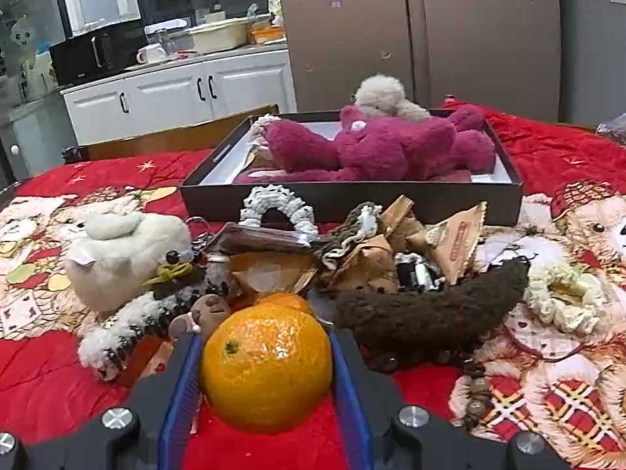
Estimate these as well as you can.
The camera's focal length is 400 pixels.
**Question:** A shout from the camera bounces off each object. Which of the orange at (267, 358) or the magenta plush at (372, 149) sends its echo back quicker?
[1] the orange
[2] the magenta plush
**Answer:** [1] the orange

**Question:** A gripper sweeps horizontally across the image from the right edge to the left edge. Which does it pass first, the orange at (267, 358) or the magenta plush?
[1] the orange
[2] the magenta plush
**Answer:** [2] the magenta plush

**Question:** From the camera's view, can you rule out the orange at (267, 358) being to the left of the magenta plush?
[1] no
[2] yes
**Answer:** [1] no

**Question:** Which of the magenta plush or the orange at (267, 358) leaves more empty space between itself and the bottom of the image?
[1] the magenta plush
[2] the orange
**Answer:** [1] the magenta plush

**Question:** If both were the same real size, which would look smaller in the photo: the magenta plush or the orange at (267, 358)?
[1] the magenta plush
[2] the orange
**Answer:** [1] the magenta plush

